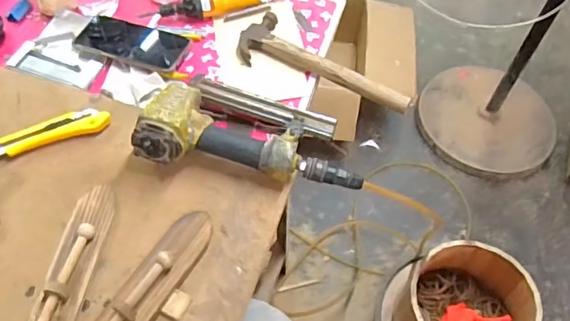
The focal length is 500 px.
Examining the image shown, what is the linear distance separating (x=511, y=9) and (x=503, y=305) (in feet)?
3.69

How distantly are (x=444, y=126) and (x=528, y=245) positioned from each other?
1.238ft

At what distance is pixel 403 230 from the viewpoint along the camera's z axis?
1252mm

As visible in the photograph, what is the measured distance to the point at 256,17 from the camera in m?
0.79

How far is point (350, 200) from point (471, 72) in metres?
0.53

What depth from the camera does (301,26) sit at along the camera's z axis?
30.99 inches

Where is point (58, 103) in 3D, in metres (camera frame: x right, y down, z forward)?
(-0.306, -0.078, 0.685)

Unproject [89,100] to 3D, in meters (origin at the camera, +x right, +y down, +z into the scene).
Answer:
(-0.266, -0.082, 0.691)

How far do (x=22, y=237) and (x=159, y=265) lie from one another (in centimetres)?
17.7

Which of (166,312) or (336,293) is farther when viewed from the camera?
(336,293)

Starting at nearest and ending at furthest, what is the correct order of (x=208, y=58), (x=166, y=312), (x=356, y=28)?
(x=166, y=312)
(x=208, y=58)
(x=356, y=28)

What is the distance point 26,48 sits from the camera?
28.84 inches

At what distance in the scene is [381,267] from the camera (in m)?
1.19

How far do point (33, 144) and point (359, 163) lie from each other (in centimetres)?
89.8

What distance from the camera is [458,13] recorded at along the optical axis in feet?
5.53

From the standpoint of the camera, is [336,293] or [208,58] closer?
[208,58]

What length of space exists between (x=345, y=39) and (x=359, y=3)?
11.0 cm

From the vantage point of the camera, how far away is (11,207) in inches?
23.70

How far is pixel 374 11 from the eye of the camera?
1350 mm

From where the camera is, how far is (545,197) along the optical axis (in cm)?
128.7

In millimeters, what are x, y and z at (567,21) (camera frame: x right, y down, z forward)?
(900, -442, 1596)

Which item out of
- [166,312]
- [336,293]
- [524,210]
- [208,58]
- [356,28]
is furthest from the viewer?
[356,28]

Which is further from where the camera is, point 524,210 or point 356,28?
point 356,28
